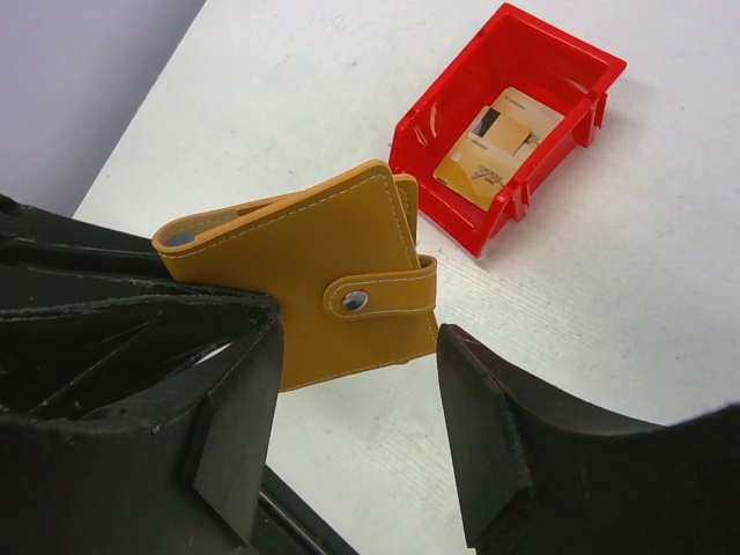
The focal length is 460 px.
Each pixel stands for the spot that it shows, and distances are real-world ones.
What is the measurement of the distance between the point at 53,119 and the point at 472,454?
736 millimetres

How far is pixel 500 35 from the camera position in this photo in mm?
391

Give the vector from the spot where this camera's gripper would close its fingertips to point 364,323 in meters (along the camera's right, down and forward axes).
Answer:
(0.002, 0.000, 0.029)

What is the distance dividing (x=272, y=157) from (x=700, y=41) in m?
0.433

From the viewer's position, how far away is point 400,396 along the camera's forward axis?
42.1 centimetres

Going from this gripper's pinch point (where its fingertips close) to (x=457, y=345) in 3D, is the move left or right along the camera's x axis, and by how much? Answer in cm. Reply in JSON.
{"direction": "right", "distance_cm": 2.7}

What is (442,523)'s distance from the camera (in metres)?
0.385

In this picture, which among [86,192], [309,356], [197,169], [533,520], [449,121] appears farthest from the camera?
[86,192]

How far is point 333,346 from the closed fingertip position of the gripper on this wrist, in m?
0.037

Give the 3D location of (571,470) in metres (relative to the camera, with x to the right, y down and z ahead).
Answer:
(0.025, 0.024, 0.055)

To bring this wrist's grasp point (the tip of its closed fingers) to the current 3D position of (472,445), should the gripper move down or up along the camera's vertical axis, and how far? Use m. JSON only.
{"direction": "down", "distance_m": 0.020}

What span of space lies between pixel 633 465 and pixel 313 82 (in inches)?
22.11

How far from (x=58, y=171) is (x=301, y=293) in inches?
26.63

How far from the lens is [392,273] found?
6.22 inches

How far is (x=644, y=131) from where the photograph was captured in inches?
15.49

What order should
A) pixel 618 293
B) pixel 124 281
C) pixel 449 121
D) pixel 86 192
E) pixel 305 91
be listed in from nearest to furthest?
pixel 124 281, pixel 618 293, pixel 449 121, pixel 305 91, pixel 86 192

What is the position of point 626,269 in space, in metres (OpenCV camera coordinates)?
(0.215, -0.005, 0.376)

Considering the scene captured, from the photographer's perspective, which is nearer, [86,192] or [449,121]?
[449,121]

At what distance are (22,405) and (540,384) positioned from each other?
0.472 feet

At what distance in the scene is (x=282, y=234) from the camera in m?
0.134

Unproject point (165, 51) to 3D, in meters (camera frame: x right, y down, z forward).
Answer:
(-0.312, -0.347, 0.696)

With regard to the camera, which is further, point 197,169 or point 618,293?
point 197,169

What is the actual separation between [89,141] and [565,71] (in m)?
0.650

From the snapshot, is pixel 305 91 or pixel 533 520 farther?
pixel 305 91

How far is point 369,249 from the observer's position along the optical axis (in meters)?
0.147

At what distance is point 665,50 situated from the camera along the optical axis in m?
0.401

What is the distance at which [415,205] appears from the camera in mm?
151
